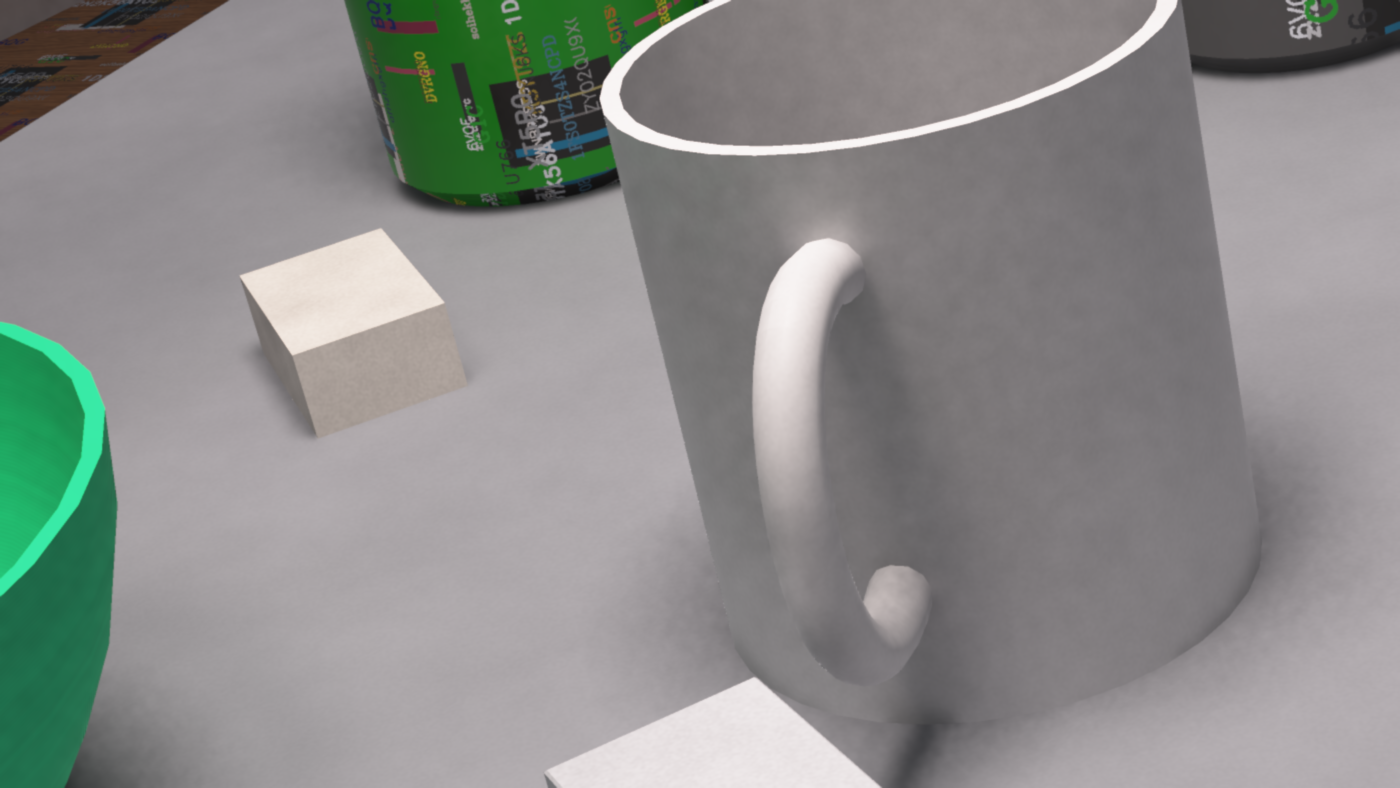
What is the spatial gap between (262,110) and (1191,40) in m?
0.270

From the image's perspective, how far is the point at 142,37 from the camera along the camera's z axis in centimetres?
389.7

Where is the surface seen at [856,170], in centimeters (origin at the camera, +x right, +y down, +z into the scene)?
(2.2, -3.1, 39.1)

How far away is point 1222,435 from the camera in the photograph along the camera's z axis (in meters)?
0.433

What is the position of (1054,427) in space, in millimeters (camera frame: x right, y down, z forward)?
(52, 5, 410)

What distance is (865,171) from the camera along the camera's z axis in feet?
1.282

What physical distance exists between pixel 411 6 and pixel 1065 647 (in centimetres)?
28.6

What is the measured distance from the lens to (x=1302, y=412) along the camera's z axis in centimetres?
49.5

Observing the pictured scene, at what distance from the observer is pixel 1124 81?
0.399 metres

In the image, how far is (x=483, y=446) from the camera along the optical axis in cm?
55.5

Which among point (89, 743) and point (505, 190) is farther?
point (505, 190)

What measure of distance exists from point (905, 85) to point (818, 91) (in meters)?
0.015

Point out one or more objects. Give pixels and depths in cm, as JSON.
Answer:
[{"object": "mug", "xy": [955, 344], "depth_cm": 40.2}]

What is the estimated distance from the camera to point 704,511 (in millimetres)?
450

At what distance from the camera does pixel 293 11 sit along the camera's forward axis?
86.5cm

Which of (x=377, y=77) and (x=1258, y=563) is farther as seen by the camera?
(x=377, y=77)

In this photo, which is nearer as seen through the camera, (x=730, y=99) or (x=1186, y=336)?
(x=1186, y=336)

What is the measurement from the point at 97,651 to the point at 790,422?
10.9 cm
